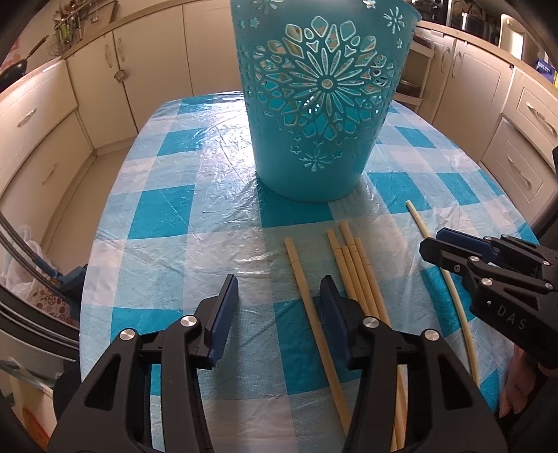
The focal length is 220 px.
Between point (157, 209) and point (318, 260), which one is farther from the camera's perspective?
point (157, 209)

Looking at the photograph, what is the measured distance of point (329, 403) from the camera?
0.084m

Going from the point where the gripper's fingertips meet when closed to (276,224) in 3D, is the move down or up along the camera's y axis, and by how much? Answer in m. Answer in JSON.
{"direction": "up", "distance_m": 0.036}

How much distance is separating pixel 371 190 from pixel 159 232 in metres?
0.187

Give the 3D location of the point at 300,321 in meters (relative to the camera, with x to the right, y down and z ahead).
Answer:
(0.014, 0.055, 0.116)

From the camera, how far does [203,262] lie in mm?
137

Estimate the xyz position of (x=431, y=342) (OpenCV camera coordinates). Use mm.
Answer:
(63, 47, 61)

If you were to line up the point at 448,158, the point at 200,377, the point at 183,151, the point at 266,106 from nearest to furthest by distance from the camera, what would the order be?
the point at 200,377 < the point at 266,106 < the point at 183,151 < the point at 448,158

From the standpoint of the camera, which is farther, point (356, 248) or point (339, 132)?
point (356, 248)

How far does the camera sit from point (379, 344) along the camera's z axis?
0.066m

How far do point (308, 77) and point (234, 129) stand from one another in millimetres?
174

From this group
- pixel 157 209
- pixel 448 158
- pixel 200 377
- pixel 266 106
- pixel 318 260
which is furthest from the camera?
pixel 448 158

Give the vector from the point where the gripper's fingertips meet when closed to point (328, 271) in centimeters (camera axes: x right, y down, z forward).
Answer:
(3.4, -0.5, 0.6)

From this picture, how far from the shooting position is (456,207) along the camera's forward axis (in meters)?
0.177

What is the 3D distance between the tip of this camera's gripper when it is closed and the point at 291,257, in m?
0.020

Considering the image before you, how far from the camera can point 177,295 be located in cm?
12.1

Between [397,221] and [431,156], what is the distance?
164 millimetres

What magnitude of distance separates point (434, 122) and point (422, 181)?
2.937ft

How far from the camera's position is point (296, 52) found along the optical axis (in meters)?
0.078

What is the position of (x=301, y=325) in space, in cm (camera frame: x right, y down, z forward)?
(1.4, 5.7, 11.4)

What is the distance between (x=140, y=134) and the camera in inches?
9.56

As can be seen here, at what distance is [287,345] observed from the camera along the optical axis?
0.350ft

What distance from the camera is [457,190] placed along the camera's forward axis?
7.66 inches

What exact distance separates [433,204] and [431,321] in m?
0.125

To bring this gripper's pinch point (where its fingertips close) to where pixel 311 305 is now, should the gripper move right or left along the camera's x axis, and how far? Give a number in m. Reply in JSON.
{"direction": "right", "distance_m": 0.021}

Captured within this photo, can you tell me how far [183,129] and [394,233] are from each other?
270mm

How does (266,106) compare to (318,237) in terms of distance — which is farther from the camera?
(318,237)
